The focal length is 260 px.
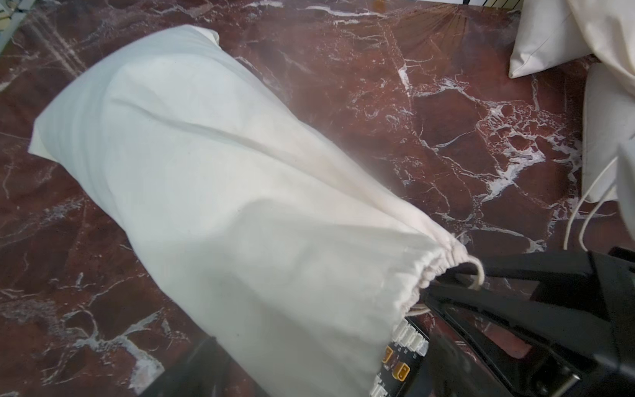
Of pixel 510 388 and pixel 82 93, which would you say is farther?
pixel 82 93

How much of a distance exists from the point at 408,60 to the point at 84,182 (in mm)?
364

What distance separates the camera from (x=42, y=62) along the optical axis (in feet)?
0.955

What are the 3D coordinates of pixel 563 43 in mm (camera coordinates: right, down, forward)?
(289, -170, 298)

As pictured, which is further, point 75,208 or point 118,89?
point 75,208

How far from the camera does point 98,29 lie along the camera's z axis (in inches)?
12.53

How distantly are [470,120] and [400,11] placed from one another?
7.89 inches

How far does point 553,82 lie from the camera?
351 millimetres

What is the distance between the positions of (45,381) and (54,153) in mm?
152

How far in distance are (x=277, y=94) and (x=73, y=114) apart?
179 mm

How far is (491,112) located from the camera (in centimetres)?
31.7

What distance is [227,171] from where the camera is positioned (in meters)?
0.140

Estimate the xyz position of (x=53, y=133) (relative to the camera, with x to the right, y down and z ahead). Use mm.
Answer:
(-197, -46, 195)

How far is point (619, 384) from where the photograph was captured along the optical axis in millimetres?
102

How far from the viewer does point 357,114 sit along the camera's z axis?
29.7 centimetres

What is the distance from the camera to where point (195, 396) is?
0.264 feet

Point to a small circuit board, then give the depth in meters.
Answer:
(396,365), 0.188 meters

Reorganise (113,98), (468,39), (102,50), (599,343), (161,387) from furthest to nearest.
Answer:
(468,39) → (102,50) → (113,98) → (599,343) → (161,387)
